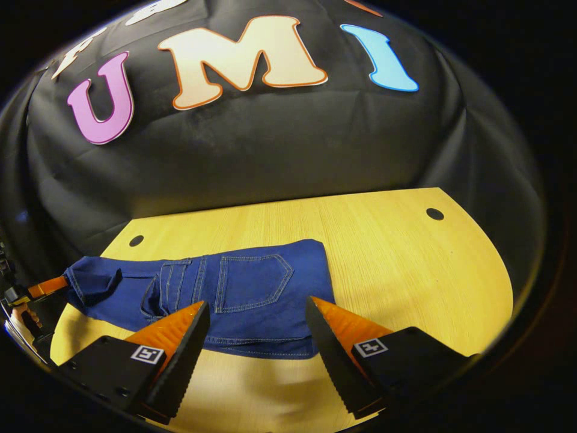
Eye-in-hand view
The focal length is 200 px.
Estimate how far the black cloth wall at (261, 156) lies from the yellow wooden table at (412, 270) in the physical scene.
46.1 cm

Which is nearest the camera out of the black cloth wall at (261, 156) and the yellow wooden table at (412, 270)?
the yellow wooden table

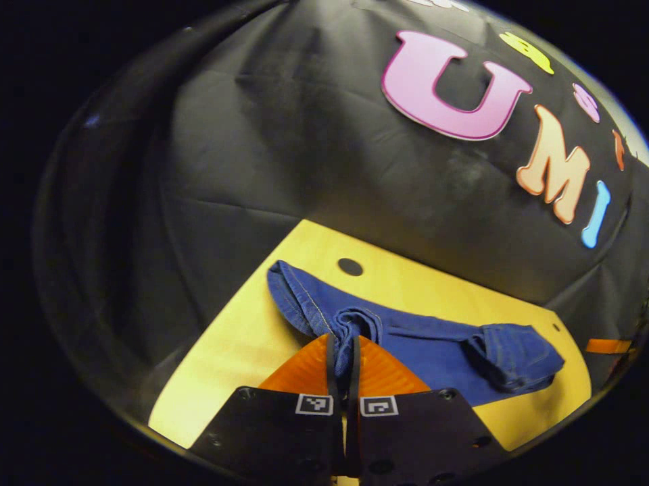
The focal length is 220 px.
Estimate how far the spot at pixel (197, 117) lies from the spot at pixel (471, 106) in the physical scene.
57.7 cm

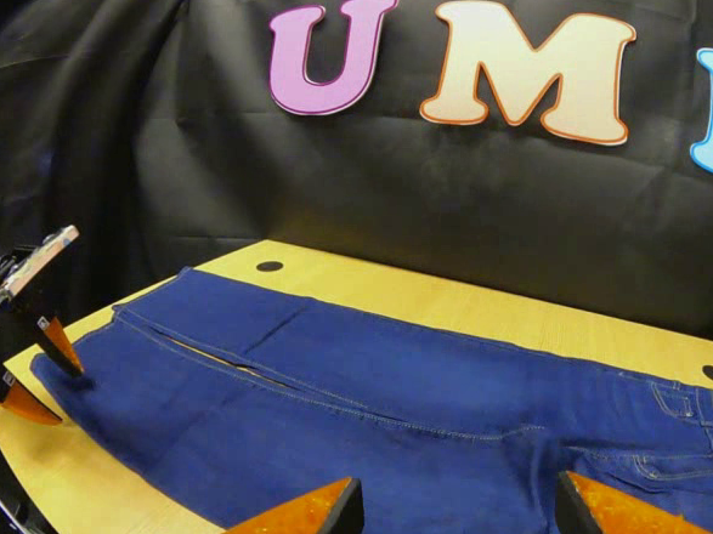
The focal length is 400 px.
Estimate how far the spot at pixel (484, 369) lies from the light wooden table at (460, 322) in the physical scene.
16.3 cm

